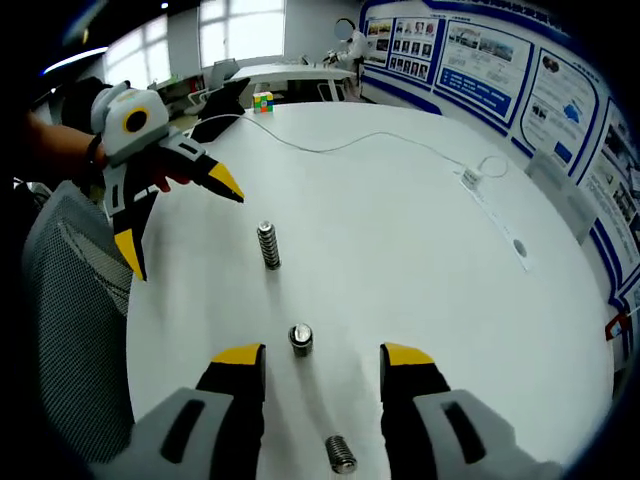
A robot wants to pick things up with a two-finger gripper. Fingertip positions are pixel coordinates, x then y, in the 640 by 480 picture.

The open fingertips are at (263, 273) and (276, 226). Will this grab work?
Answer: Yes

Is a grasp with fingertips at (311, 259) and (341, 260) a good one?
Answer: No

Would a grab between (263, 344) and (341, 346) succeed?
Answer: Yes

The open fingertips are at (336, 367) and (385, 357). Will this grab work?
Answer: No

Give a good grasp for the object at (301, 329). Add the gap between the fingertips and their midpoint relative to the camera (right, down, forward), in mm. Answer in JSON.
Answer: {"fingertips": [[277, 347], [327, 339]], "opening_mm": 37, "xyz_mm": [-15, 71, 142]}

